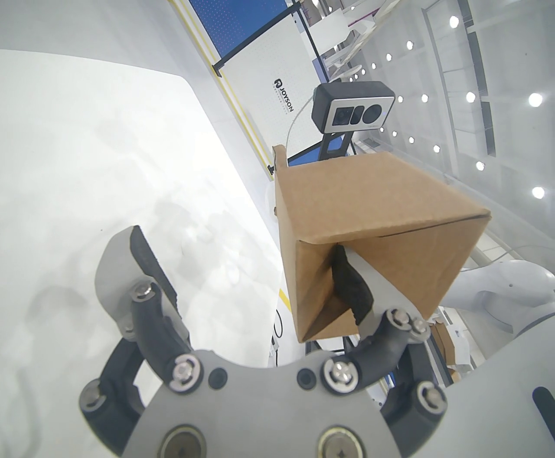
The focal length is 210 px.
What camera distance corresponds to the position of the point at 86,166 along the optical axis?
0.225 meters

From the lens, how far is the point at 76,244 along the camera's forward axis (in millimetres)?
193

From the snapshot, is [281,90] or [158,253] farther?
[281,90]

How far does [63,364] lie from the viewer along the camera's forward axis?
15.4 centimetres

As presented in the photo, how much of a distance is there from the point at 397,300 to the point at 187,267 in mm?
292

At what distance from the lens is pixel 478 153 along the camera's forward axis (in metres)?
3.642

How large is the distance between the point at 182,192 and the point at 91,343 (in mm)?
251

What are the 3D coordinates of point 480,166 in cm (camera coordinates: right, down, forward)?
(412.0, -127.4, 368.0)

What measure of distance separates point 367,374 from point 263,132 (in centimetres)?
304.8

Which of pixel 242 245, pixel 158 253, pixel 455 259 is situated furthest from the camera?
pixel 242 245

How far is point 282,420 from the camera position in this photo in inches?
1.92

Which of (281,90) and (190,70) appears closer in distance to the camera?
(190,70)

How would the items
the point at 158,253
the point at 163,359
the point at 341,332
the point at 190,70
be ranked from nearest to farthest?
the point at 163,359 → the point at 341,332 → the point at 158,253 → the point at 190,70

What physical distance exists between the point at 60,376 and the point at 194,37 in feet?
10.981

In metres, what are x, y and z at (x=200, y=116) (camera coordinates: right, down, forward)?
(-0.159, -0.285, 0.501)

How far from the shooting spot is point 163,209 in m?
0.310

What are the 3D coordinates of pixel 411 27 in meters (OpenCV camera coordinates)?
(2.917, -4.075, 3.701)

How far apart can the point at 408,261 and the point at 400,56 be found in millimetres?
6449

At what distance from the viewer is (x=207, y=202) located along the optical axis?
0.418 m

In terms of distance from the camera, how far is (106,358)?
0.601 ft

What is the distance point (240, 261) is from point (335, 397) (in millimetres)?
419

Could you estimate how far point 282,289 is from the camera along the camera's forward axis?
2.060 meters

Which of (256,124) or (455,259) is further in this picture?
(256,124)
